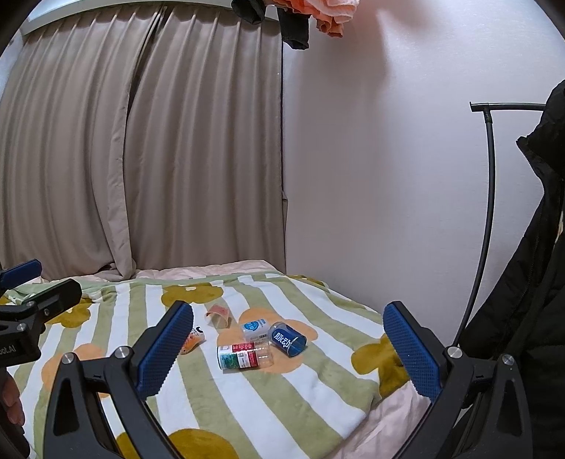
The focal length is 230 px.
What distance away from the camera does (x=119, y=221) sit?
2.779 feet

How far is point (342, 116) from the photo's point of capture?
95.5 cm

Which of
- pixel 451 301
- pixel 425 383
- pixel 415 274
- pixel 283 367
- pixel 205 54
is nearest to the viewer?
pixel 425 383

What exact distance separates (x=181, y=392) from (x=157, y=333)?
0.424 m

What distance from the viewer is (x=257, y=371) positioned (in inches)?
16.85

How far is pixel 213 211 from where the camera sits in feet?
4.197

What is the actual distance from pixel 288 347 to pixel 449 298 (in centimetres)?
54.3

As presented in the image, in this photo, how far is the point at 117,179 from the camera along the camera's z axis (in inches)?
33.51

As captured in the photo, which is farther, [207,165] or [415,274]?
[207,165]

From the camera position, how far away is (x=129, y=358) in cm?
6.0

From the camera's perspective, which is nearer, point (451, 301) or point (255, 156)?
point (451, 301)

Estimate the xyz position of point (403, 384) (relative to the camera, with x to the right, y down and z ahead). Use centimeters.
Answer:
(26.8, 34.5, 36.3)

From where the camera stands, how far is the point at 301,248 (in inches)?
50.52

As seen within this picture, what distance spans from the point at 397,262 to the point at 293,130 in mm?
983

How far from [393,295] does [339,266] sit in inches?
12.31

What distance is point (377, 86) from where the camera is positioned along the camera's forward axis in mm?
759

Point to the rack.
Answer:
(489, 208)

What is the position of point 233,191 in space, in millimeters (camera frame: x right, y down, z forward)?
(-298, -232, 1340)
